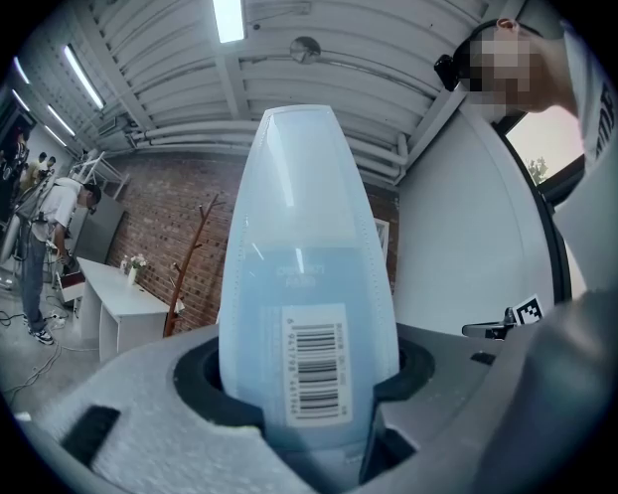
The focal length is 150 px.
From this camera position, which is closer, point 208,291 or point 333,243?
point 333,243

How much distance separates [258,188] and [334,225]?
57 mm

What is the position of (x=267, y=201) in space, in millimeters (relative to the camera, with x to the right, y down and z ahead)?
(-26, -29, 91)

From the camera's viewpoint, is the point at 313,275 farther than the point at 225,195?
No

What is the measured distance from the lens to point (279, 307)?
0.220ft

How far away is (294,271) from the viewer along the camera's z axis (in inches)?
2.91

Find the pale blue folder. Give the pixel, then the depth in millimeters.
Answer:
(308, 278), 73 millimeters

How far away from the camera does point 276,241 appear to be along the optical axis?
0.266 feet

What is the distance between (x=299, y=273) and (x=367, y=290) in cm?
3.5

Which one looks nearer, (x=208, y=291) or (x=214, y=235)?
(x=208, y=291)

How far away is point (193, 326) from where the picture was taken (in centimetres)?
103.9

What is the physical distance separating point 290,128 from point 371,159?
1493 millimetres

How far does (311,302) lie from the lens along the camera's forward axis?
68 millimetres

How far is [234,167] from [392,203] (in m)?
1.852

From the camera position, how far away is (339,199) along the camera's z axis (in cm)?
9.1

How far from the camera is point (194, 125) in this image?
3.676ft

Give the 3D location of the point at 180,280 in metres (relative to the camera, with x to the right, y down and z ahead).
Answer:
(-0.810, 0.218, 0.759)

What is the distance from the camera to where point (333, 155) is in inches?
4.05
